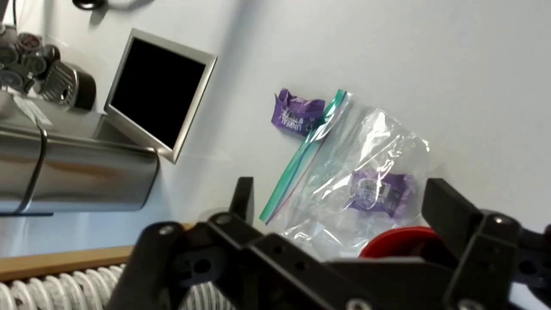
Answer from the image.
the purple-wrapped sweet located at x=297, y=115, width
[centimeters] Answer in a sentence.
Edge to edge, the purple-wrapped sweet located at x=297, y=115 spans 4.1 centimetres.
